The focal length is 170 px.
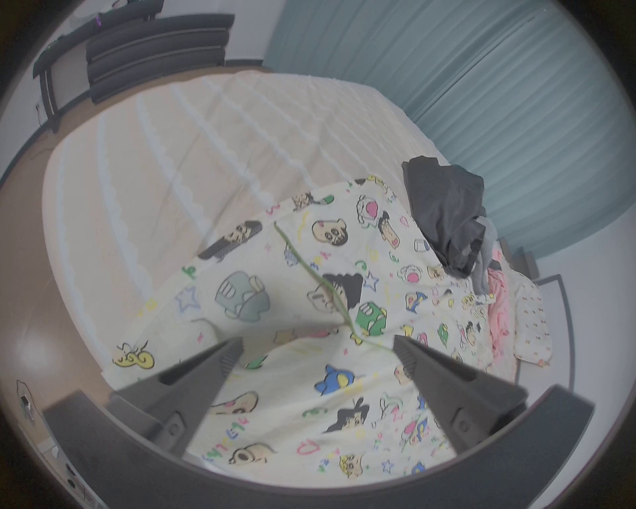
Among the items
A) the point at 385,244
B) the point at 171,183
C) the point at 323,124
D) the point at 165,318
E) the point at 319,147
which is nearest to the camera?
the point at 165,318

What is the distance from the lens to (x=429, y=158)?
34.7 centimetres

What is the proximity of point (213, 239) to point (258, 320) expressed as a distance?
0.292ft

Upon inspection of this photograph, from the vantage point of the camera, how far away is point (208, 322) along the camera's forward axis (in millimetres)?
125

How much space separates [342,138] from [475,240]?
37.7 cm

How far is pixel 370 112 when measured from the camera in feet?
1.650

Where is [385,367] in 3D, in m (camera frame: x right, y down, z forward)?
(0.079, 0.129, 0.168)

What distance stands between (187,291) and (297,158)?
0.754 ft

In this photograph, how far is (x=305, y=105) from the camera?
328 mm

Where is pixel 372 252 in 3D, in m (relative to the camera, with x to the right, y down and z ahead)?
(0.077, -0.003, 0.234)

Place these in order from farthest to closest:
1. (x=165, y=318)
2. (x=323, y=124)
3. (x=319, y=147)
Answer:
1. (x=323, y=124)
2. (x=319, y=147)
3. (x=165, y=318)

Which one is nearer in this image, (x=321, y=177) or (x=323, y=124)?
(x=321, y=177)

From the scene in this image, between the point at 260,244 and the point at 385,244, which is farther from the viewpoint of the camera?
the point at 385,244

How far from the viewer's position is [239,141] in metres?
0.210

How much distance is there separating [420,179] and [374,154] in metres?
0.124

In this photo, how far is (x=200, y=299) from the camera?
12.8 cm

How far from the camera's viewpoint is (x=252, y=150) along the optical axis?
0.214 metres

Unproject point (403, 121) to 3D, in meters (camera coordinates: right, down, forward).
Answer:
(0.442, -0.676, 0.680)

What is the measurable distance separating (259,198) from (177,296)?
0.445ft

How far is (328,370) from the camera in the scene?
14.3 cm

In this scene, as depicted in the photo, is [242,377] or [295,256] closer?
[242,377]

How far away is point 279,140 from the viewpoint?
0.243 meters

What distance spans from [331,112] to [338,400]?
556mm
